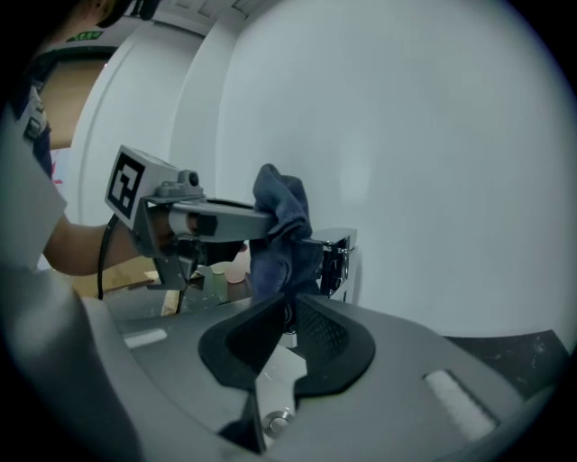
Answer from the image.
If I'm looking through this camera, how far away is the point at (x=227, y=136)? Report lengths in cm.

45.1 cm

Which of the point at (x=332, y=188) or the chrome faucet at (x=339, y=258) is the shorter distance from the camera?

the chrome faucet at (x=339, y=258)

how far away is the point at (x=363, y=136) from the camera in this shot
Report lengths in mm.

190 mm

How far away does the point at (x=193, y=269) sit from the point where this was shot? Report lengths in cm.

13.4 cm

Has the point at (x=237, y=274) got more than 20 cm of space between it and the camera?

yes

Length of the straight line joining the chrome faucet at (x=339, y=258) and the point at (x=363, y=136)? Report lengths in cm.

20.7 cm

